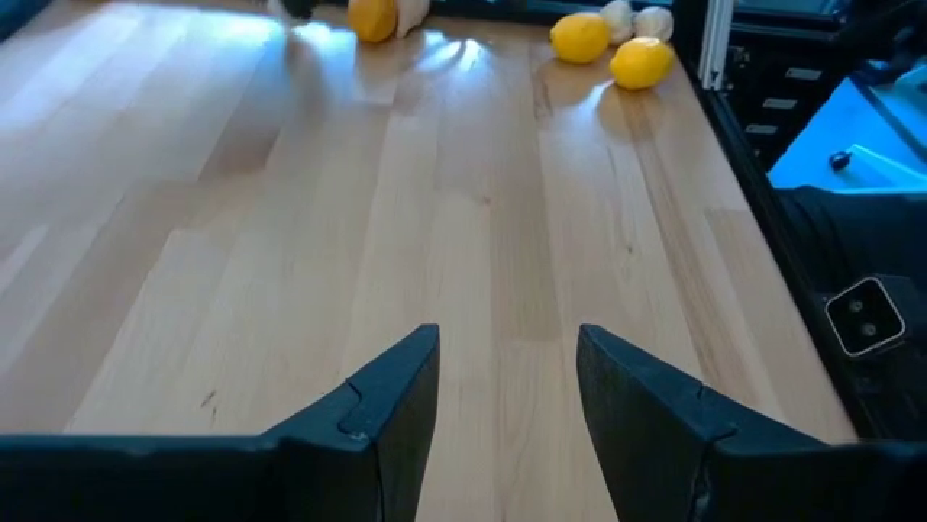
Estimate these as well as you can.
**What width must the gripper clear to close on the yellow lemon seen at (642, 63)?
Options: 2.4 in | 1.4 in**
2.4 in

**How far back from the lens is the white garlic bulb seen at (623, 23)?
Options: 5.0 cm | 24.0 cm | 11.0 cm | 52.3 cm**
52.3 cm

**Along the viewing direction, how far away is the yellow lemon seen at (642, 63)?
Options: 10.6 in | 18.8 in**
18.8 in

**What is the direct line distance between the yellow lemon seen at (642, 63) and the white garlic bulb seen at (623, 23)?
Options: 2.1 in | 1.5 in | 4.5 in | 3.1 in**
3.1 in

